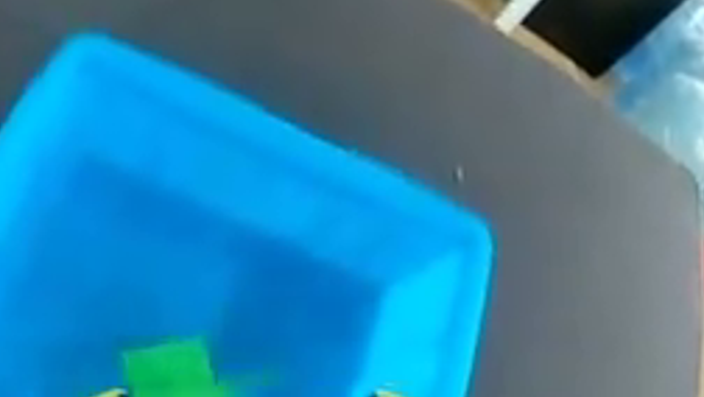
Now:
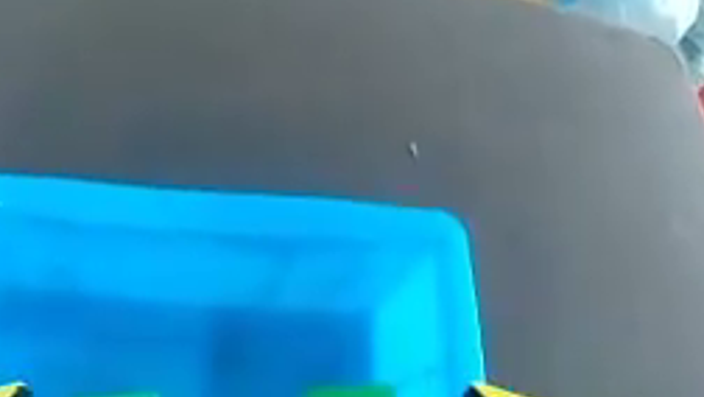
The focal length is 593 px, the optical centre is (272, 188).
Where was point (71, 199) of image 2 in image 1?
[201, 102]
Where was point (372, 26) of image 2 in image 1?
[459, 62]
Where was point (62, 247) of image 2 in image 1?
[169, 138]
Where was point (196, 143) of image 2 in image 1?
[286, 101]
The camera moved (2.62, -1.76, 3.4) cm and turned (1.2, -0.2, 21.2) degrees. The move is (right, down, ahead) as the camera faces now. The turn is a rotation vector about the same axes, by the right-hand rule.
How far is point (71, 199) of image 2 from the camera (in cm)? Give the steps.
Same point in image 1: (201, 102)
Lens distortion: too large to triangulate
Depth: about 16.3 cm
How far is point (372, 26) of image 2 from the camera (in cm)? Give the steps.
Same point in image 1: (459, 62)
Lens distortion: too large to triangulate
Depth: about 31.2 cm
